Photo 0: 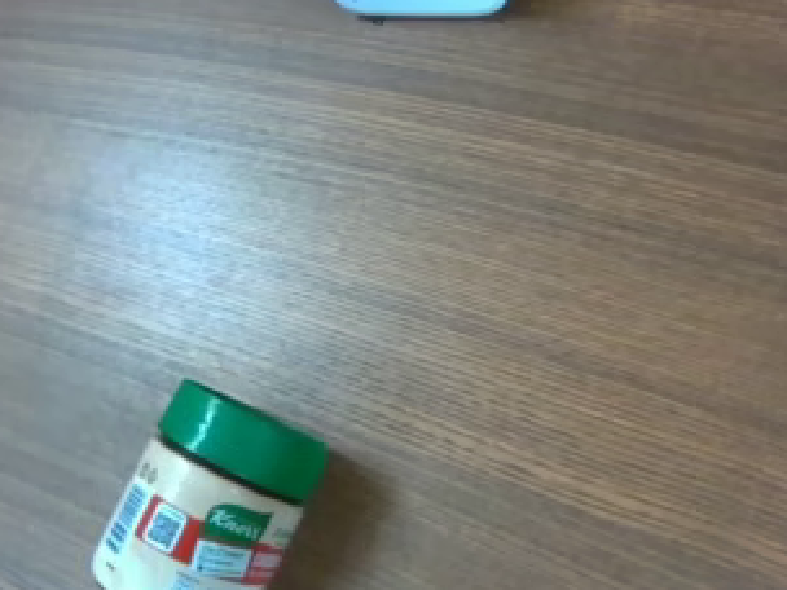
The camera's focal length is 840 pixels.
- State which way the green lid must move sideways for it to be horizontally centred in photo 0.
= right
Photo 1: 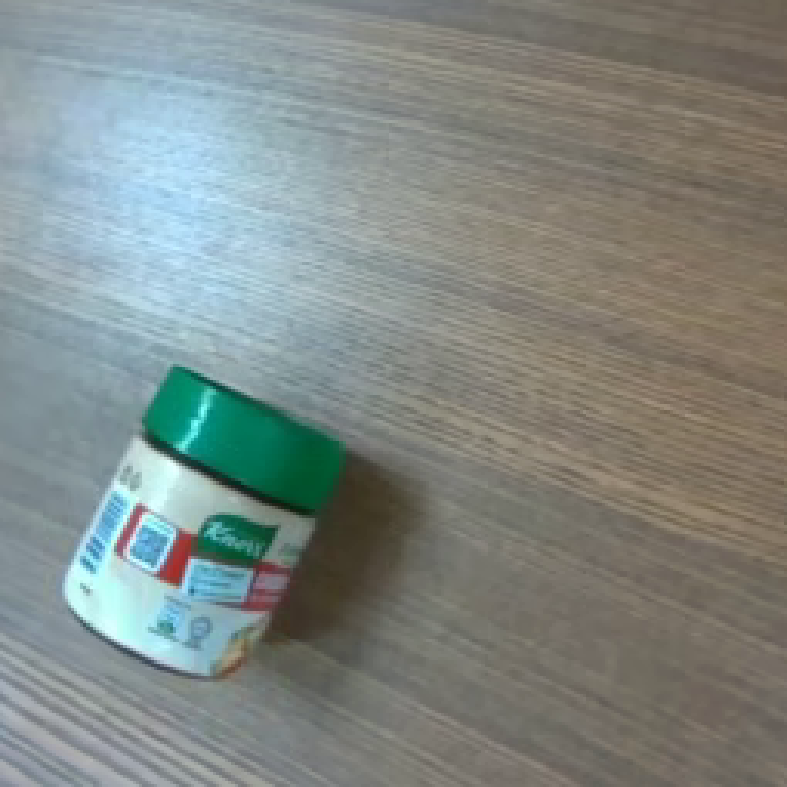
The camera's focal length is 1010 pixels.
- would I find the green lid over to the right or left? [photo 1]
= left
